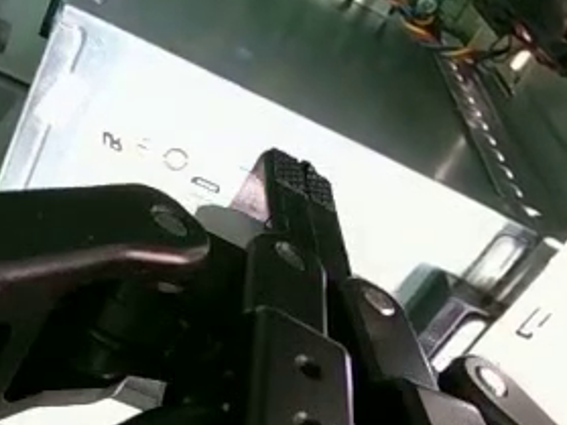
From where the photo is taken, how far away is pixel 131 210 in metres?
0.111

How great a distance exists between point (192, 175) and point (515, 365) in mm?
105

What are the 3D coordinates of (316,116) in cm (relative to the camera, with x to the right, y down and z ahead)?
(0.8, -2.5, 21.2)

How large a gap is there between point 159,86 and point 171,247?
0.100m

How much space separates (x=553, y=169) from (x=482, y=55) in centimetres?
9.3

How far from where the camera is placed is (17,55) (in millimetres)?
352

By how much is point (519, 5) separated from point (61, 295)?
8.01 inches

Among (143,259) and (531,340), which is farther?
(531,340)

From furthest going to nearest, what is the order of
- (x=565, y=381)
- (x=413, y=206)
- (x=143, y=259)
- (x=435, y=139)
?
(x=565, y=381) > (x=435, y=139) > (x=413, y=206) > (x=143, y=259)

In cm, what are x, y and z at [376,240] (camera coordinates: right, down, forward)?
(2.6, 0.8, 22.5)

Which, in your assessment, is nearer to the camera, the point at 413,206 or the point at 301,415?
the point at 301,415

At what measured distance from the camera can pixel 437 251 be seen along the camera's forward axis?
0.227 metres

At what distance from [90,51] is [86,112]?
0.016 meters

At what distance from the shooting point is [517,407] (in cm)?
11.6

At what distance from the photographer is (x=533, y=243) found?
0.223 metres

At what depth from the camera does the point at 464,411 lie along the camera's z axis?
0.332 feet

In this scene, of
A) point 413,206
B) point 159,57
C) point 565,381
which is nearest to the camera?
point 159,57

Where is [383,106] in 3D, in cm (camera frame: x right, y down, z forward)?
(2.9, -3.1, 24.4)

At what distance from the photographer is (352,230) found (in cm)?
22.4

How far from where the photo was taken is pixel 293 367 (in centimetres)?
9.2

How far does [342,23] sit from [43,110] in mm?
133

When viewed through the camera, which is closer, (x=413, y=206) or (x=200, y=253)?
(x=200, y=253)

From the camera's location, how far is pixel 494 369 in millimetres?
125
